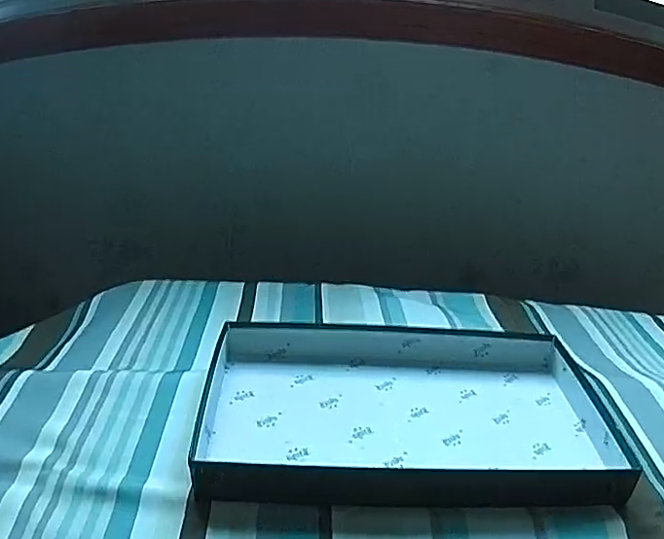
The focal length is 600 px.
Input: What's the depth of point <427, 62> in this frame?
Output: The camera is 904 mm from point <427, 62>.
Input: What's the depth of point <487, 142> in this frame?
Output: The camera is 953 mm from point <487, 142>.
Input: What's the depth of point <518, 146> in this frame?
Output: The camera is 956 mm from point <518, 146>.
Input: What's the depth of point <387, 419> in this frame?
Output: The camera is 486 mm from point <387, 419>.
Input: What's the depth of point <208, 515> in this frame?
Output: The camera is 369 mm from point <208, 515>.
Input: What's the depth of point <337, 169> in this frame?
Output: The camera is 962 mm from point <337, 169>.
